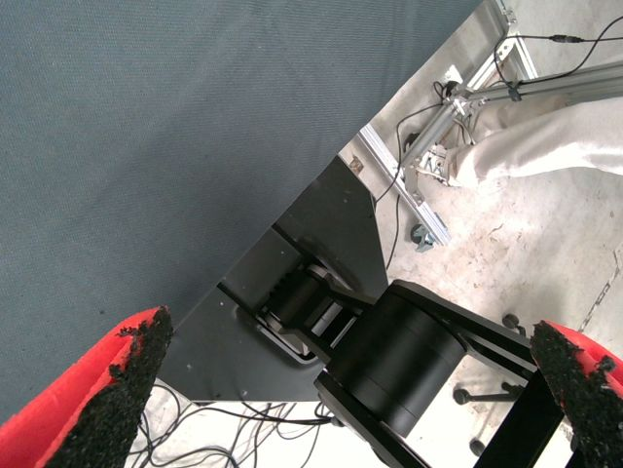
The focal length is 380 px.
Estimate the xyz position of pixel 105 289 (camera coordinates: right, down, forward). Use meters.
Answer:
(-0.088, 0.021, 0.156)

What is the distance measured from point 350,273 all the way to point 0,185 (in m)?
0.80

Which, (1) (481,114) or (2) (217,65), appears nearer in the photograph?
(2) (217,65)

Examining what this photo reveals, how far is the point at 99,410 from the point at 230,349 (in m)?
0.79

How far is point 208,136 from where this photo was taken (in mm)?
165

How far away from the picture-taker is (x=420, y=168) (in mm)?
1197

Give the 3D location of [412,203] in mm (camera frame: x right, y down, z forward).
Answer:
(293, -107, 1177)

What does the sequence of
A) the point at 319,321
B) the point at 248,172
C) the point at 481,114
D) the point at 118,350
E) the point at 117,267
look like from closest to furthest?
the point at 118,350
the point at 117,267
the point at 248,172
the point at 319,321
the point at 481,114

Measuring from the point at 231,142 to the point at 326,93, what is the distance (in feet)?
0.18

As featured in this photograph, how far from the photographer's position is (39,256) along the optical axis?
0.469 feet

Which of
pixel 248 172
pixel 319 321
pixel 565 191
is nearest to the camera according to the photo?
pixel 248 172

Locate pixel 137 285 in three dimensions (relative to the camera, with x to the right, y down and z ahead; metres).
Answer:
(-0.077, 0.020, 0.161)

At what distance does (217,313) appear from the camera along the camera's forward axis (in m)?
0.79

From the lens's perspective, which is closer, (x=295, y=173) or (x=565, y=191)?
(x=295, y=173)

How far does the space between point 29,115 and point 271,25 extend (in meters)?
0.10

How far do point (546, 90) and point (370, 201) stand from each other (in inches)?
21.60

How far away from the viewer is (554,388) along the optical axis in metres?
0.09

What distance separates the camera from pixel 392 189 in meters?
1.25

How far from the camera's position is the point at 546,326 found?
0.294 ft

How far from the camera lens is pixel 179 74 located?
156 millimetres

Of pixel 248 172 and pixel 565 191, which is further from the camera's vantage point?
pixel 565 191

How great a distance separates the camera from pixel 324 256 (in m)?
0.87

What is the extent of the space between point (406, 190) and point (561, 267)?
1.16 m
